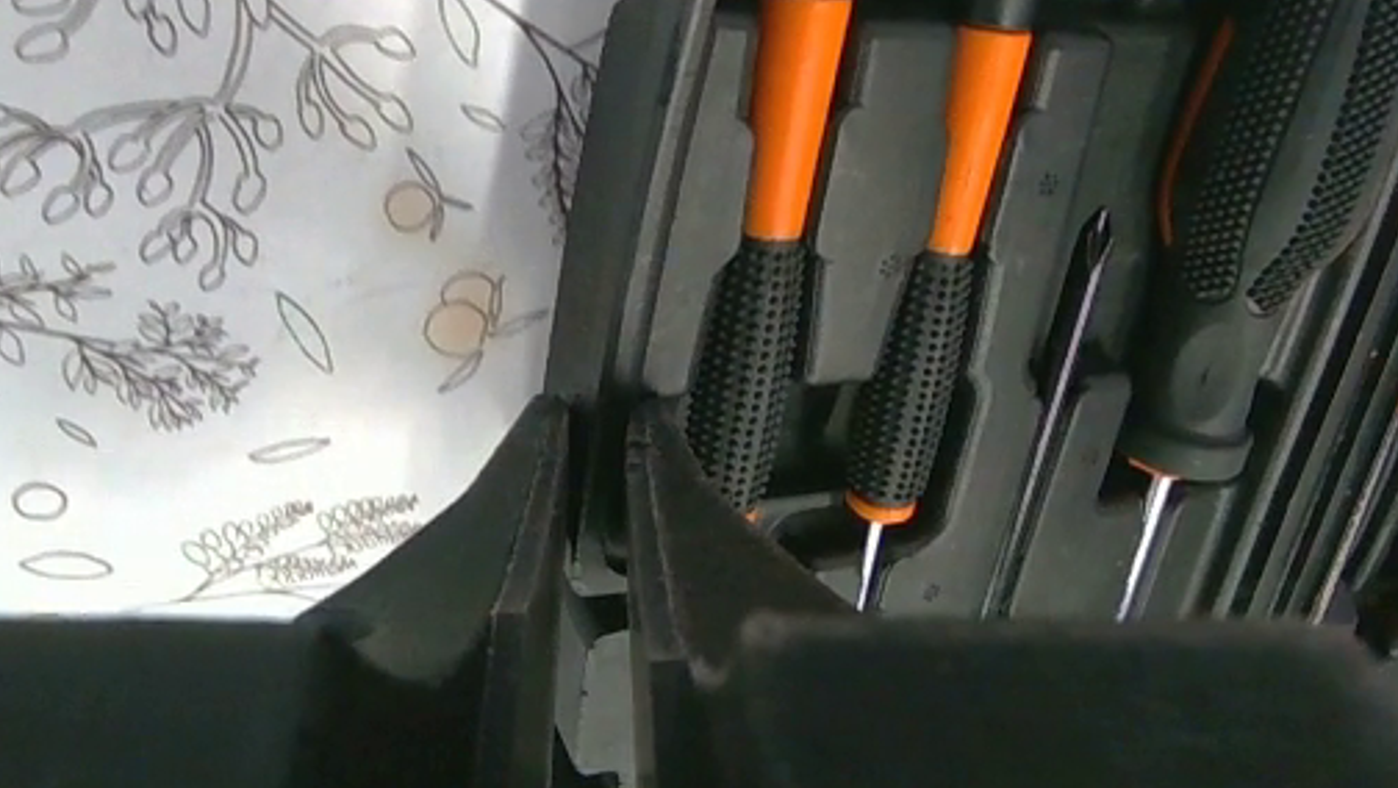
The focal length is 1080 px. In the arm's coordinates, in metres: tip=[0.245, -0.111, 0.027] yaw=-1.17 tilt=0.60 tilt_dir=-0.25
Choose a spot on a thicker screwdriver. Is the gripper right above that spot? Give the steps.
Thicker screwdriver: at (1288, 131)
Where the gripper would land: (547, 360)
Offset right in the image: about 0.106 m
Offset up in the image: about 0.033 m
Image right, in the arm's axes = (cos(yaw), sin(yaw)) = (cos(-1.17), sin(-1.17)) = (0.390, -0.921)
Image up, in the arm's axes = (-sin(yaw), cos(yaw)) = (0.921, 0.390)
Move = offset right * image right + offset up * image up = 0.106 * (0.390, -0.921) + 0.033 * (0.921, 0.390) = (0.072, -0.085) m
New position = tip + move = (0.245, -0.111) + (0.072, -0.085) = (0.317, -0.196) m
Length of the move = sqrt(0.072^2 + (-0.085)^2) = 0.111 m
Lined up (within 0.02 m)? 0.111 >= 0.02, so no
